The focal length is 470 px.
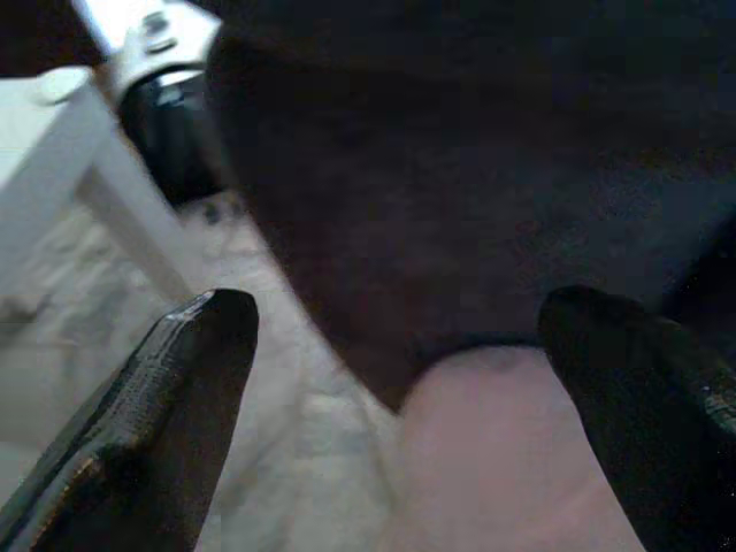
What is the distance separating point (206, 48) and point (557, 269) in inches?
6.79

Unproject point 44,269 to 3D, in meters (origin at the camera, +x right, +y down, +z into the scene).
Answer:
(-0.588, -0.011, 0.824)

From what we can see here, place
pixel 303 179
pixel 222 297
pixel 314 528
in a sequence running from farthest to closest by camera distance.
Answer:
pixel 314 528 → pixel 303 179 → pixel 222 297

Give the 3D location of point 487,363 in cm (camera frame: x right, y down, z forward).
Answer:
(6.7, 5.2, 27.3)

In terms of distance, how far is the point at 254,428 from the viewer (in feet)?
1.971

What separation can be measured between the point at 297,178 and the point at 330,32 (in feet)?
0.248

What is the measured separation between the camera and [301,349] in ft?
2.179

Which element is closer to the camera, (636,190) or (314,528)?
(636,190)

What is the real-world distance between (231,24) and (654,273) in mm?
208

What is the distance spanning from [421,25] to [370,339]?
219 mm

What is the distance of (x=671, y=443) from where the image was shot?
0.203 feet

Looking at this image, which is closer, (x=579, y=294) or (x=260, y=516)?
(x=579, y=294)

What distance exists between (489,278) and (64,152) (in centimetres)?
39.8

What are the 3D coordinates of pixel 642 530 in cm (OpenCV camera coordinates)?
(3.9, 3.7, 6.8)

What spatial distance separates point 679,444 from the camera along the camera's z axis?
0.198ft

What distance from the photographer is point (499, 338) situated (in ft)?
0.913

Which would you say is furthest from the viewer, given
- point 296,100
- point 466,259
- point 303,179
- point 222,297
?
point 466,259

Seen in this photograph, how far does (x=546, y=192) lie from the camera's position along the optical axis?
16.8cm

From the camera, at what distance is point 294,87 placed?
0.135 meters

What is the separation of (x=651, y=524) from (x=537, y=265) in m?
0.160

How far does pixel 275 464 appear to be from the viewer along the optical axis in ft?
1.868

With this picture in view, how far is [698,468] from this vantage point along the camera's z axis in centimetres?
5.7

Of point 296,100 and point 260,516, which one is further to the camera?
point 260,516
